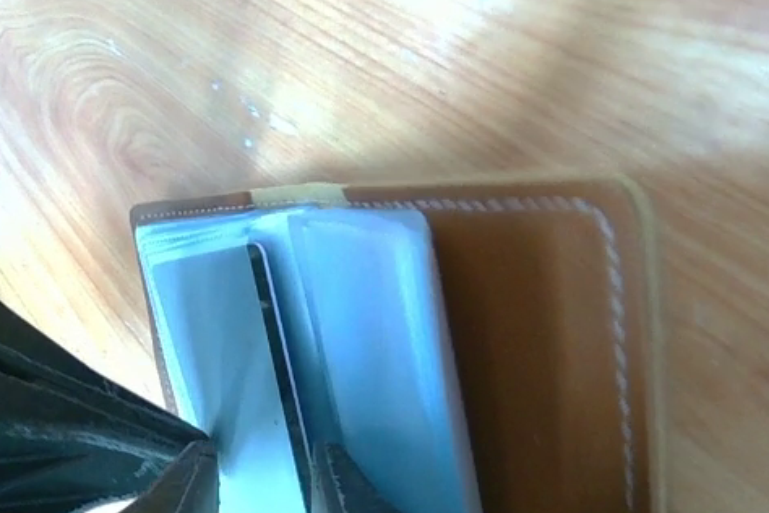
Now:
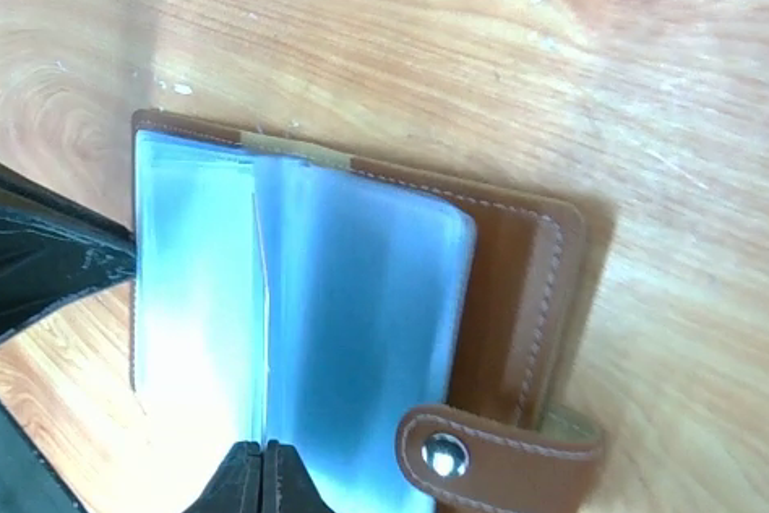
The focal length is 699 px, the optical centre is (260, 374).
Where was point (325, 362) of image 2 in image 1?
out of view
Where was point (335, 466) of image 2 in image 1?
out of view
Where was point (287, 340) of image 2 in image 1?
out of view
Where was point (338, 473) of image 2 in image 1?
out of view
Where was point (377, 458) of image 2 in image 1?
out of view
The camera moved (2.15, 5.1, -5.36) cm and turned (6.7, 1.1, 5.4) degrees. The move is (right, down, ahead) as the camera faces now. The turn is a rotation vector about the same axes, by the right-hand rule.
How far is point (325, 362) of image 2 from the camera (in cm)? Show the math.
In image 1: out of view, so can't triangulate
Depth ≈ 17.4 cm
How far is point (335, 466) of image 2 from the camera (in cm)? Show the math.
In image 1: out of view, so can't triangulate
Depth ≈ 17.9 cm
